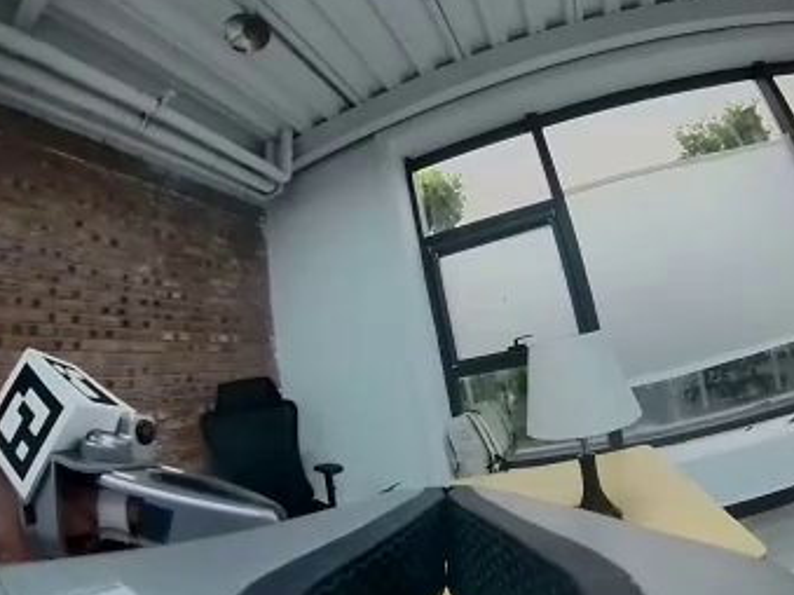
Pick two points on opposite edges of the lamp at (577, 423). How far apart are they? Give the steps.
Actual span ≈ 18.0 cm
Edge pixels: (528, 423), (633, 423)
Span in pixels = 633 - 528 = 105 px
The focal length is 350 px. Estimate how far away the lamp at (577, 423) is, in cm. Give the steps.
Distance = focal length * actual span / span in pixels = 350 * 18.0 / 105 = 60.0 cm
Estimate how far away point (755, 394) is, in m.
1.69
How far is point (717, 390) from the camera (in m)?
1.76
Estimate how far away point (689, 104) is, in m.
1.87
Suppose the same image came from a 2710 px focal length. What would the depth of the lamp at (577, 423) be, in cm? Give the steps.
Distance = focal length * actual span / span in pixels = 2710 * 18.0 / 105 = 464.6 cm
